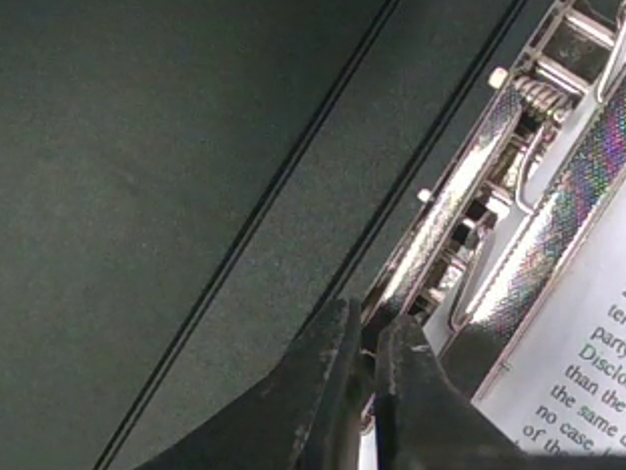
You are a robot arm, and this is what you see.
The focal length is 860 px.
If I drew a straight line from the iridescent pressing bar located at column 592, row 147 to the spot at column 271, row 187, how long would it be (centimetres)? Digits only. 5.9
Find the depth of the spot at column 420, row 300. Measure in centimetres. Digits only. 15.2
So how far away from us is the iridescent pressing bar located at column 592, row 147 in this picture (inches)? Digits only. 5.7
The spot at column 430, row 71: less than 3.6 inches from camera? No.
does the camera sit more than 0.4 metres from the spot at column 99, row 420 No.
